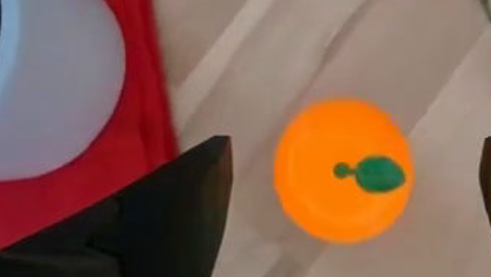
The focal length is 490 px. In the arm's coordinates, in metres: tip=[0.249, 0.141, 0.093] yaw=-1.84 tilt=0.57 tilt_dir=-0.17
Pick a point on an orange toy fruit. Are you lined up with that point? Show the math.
Orange toy fruit: pixel (342, 164)
Going straight down, the gripper lands at: (352, 168)
Gap right in the picture ~ -0.003 m
Gap up in the picture ~ 0.002 m
Picture right, in the arm's axes = (cos(yaw), sin(yaw)) = (cos(-1.84), sin(-1.84)) = (-0.266, -0.964)
Picture up, in the arm's axes = (-sin(yaw), cos(yaw)) = (0.964, -0.266)
Move = gap right * picture right + gap up * picture up = -0.003 * (-0.266, -0.964) + 0.002 * (0.964, -0.266) = (0.003, 0.002) m
Goal = tip + move = (0.249, 0.141) + (0.003, 0.002) = (0.252, 0.143) m
Distance to move = sqrt(0.003**2 + 0.002**2) = 0.004 m
Lined up (within 0.02 m)? 0.004 < 0.02, so yes
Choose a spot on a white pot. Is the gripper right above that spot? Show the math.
White pot: pixel (29, 123)
Going straight down, the gripper lands at: (352, 168)
Gap right in the picture ~ -0.107 m
Gap up in the picture ~ 0.015 m
Picture right, in the arm's axes = (cos(yaw), sin(yaw)) = (cos(-1.84), sin(-1.84)) = (-0.266, -0.964)
Picture up, in the arm's axes = (-sin(yaw), cos(yaw)) = (0.964, -0.266)
Move = gap right * picture right + gap up * picture up = -0.107 * (-0.266, -0.964) + 0.015 * (0.964, -0.266) = (0.043, 0.099) m
Goal = tip + move = (0.249, 0.141) + (0.043, 0.099) = (0.292, 0.240) m
Distance to move = sqrt(0.043**2 + 0.099**2) = 0.108 m
Lined up (within 0.02 m)? 0.108 >= 0.02, so no
